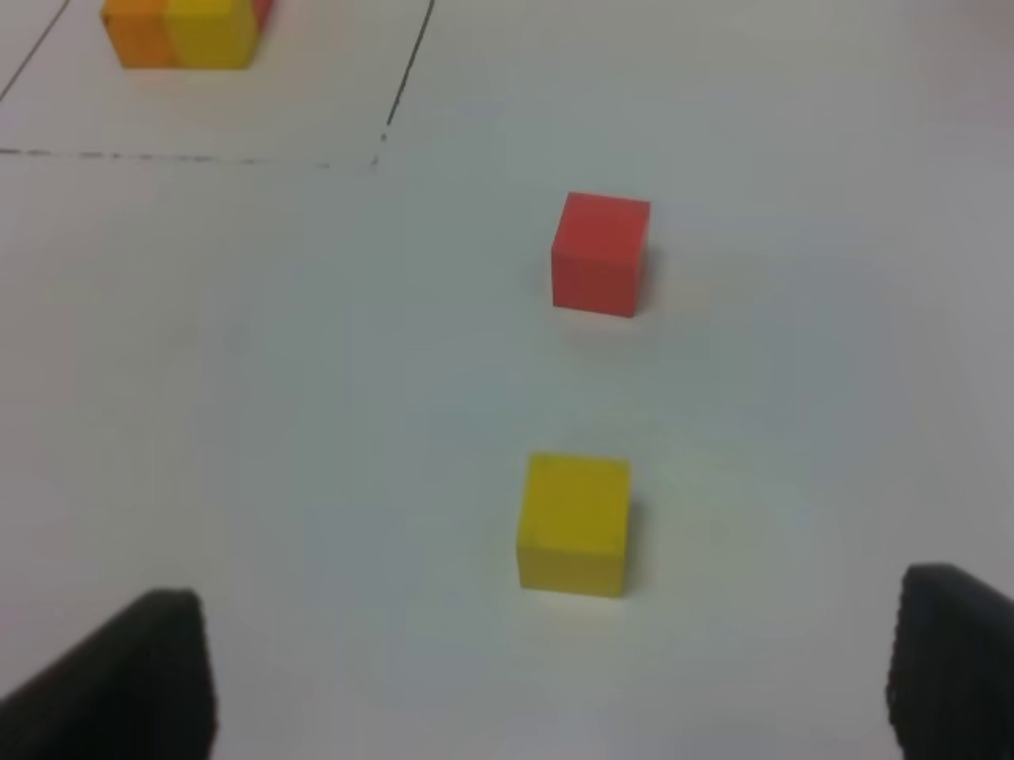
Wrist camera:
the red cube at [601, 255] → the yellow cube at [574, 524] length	0.135 m.
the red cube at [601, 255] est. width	0.041 m.
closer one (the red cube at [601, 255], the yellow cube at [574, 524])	The yellow cube.
